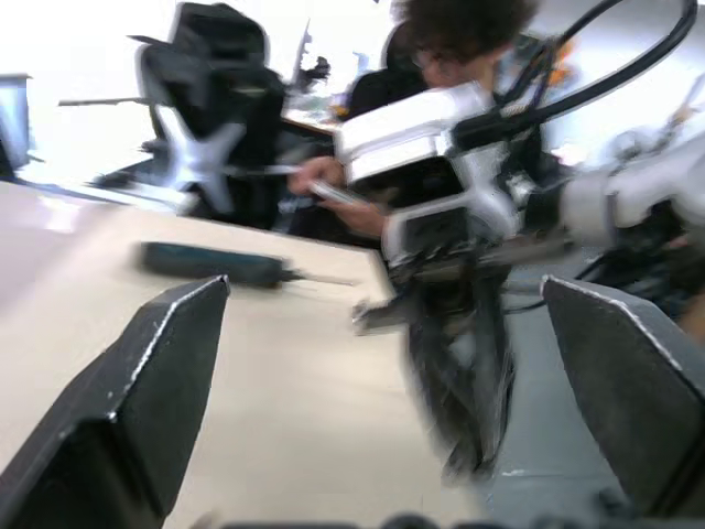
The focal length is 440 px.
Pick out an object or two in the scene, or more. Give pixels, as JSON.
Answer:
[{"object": "electric screwdriver", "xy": [209, 261]}, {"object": "person", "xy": [440, 32]}]

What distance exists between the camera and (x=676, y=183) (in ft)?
0.89

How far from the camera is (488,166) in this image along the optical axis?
21.6 centimetres

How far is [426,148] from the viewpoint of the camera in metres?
0.17

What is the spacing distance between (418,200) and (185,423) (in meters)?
0.16

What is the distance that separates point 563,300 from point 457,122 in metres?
0.10

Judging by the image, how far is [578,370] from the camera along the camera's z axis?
0.09 meters

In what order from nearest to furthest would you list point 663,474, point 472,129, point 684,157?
1. point 663,474
2. point 472,129
3. point 684,157

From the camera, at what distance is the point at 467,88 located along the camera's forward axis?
0.18 metres

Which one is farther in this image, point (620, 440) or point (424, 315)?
point (424, 315)

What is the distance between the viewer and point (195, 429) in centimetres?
7.8

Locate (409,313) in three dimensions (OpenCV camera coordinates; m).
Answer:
(0.029, 0.025, 0.217)

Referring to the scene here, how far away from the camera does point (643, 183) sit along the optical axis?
0.921 feet

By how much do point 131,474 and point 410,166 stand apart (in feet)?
0.47

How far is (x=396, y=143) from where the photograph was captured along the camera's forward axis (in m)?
0.17

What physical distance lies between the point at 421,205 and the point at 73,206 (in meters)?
0.65

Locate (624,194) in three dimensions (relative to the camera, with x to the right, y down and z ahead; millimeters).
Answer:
(182, -46, 285)

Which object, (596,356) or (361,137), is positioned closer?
(596,356)
